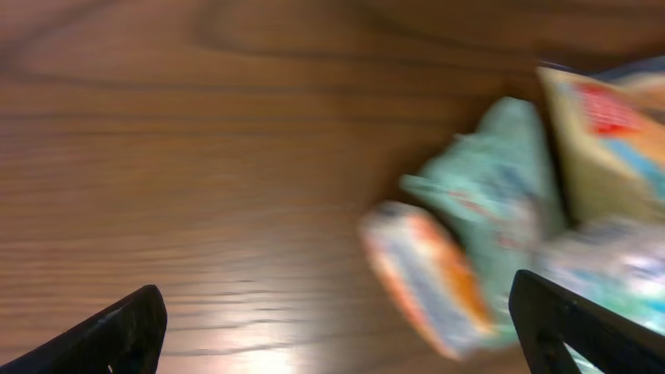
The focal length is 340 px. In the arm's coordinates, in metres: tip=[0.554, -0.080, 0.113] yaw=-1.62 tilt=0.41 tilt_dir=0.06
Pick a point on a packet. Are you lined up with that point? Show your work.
Packet: pixel (414, 254)
Going straight down, the gripper lands at: (339, 235)
Error right in the picture ≈ 0.038 m
Error up in the picture ≈ 0.000 m
Picture right, in the arm's axes = (cos(yaw), sin(yaw)) = (cos(-1.62), sin(-1.62)) = (-0.049, -0.999)
Picture up, in the arm's axes = (-sin(yaw), cos(yaw)) = (0.999, -0.049)
Move = error right × picture right + error up × picture up = 0.038 × (-0.049, -0.999) + 0.000 × (0.999, -0.049) = (-0.002, -0.038) m
Goal = tip + move = (0.554, -0.080) + (-0.002, -0.038) = (0.552, -0.118) m
Distance to move = √((-0.002)² + (-0.038)²) = 0.038 m
Lined up (within 0.02 m)? 0.038 ≥ 0.02, so no
